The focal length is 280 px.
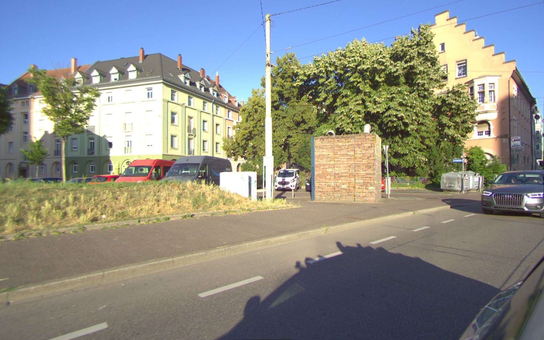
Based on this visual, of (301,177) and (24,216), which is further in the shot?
(301,177)

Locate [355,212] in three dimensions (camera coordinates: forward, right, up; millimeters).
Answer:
(9756, 3014, -1528)

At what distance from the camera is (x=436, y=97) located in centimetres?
2590

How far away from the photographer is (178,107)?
41.7m

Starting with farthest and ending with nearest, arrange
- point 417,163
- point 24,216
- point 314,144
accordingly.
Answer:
point 417,163, point 314,144, point 24,216

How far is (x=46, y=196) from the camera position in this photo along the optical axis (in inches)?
288

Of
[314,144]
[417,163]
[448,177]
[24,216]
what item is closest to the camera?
[24,216]

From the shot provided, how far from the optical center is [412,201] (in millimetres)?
13853

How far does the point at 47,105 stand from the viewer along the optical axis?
464 inches

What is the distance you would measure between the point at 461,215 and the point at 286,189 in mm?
17302

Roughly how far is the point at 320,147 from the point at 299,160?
14.4 m

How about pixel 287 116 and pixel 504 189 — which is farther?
pixel 287 116

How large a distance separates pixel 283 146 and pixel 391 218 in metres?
26.8

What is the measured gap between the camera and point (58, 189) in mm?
7737

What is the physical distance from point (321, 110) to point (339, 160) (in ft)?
69.1

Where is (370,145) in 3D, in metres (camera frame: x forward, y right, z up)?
(14.64, 5.29, 1.07)

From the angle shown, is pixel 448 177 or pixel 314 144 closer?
pixel 314 144

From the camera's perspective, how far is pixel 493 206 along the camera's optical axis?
32.1 feet

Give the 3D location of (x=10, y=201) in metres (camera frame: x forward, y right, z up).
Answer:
(6.78, -6.20, -0.80)

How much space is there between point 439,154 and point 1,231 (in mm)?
29848

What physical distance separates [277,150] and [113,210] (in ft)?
80.0

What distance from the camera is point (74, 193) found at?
7.86 m

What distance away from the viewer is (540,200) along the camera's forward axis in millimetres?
8921
